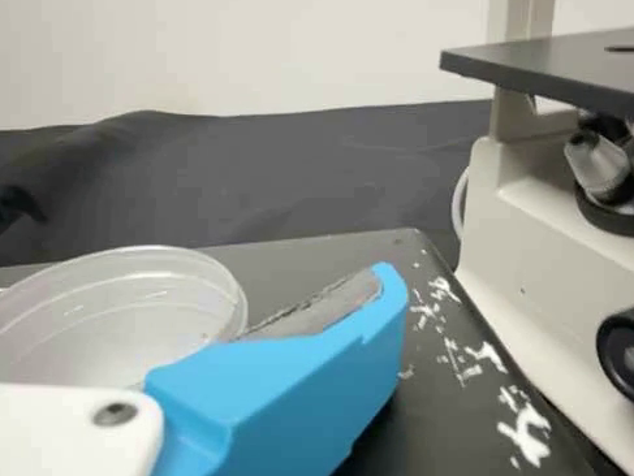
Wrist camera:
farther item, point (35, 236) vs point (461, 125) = Point (461, 125).
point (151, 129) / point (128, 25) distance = 7.1 in.
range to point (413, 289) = 8.4 in.
